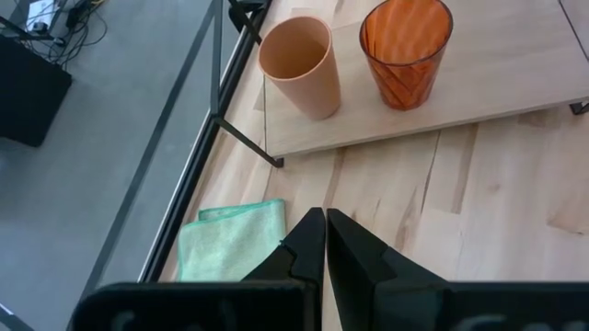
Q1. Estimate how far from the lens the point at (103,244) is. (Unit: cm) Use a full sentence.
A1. The camera sees the point at (103,244) at a depth of 172.3cm.

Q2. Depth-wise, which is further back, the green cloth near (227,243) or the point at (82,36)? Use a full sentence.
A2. Comparing the green cloth near (227,243) with the point at (82,36), the object at greater depth is the point at (82,36).

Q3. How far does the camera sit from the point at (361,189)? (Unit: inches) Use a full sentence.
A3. Seen from the camera, the point at (361,189) lies at a depth of 16.7in.

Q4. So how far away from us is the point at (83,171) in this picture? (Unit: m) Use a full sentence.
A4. From where the picture was taken, the point at (83,171) is about 1.969m away.

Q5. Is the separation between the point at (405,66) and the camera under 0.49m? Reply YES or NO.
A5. YES

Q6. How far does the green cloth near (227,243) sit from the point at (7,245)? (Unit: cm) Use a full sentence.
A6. The actual distance between the point at (7,245) and the green cloth near (227,243) is close to 244.5cm.

